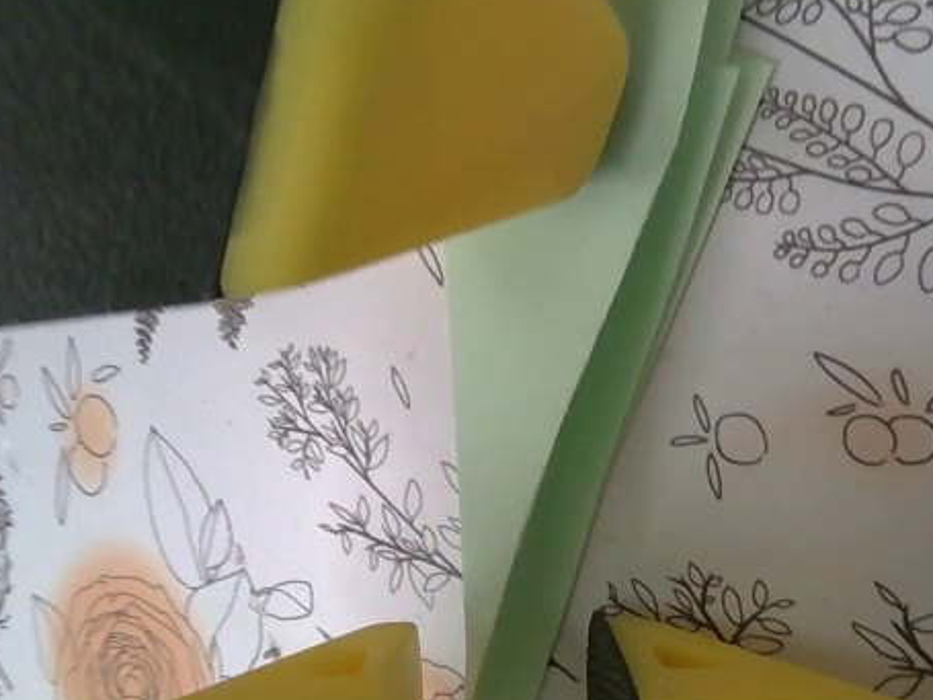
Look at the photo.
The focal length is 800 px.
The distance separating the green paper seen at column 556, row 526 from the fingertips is 1.6 centimeters.
